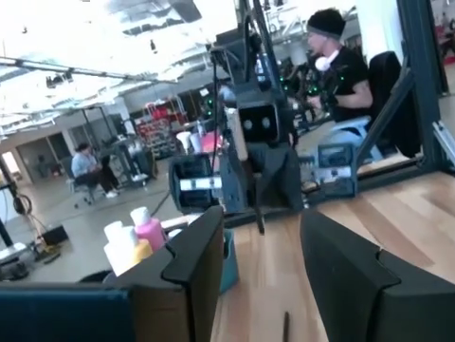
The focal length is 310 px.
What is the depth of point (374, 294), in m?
0.060
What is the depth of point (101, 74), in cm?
484.7
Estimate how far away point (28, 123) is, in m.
4.811
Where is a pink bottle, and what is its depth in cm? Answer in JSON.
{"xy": [149, 227], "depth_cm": 49.0}
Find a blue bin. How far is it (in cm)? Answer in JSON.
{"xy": [230, 264], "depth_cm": 50.1}
